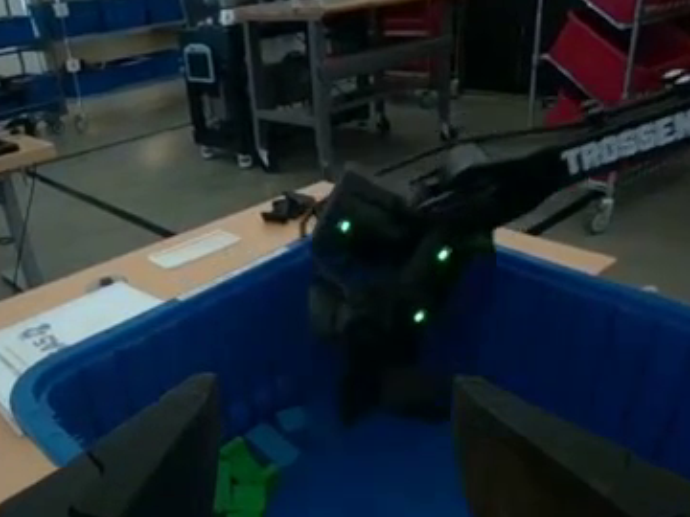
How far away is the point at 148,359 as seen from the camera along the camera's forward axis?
515 millimetres

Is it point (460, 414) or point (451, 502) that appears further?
point (451, 502)

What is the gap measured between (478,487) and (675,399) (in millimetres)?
499

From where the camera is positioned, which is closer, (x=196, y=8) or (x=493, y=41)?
(x=196, y=8)

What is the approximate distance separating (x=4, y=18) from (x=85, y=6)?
0.753m

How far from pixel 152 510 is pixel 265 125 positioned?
400.1cm

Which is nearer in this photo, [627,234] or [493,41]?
[627,234]

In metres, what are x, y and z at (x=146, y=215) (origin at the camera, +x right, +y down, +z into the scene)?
(-1.103, -0.238, 3.370)

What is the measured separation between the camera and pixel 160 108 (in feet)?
19.078

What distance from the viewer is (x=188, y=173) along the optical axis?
406.4cm

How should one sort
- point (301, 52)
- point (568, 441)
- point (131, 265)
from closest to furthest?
point (568, 441) → point (131, 265) → point (301, 52)

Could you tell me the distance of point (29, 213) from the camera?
3567 mm

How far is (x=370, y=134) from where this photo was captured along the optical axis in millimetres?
4414

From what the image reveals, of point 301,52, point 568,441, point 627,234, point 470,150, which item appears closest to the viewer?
point 568,441

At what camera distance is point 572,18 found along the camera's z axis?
295.4 centimetres

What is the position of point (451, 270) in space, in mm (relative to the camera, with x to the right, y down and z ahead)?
(86, 11, 526)

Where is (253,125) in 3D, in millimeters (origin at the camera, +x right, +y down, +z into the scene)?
(-583, -836, 3932)

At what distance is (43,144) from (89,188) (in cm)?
170.9

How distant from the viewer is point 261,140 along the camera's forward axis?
154.42 inches

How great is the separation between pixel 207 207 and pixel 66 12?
116.85 inches

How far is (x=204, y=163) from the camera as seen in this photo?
4.228 m

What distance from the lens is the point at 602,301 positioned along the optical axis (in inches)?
21.53

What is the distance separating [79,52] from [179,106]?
3.262 feet
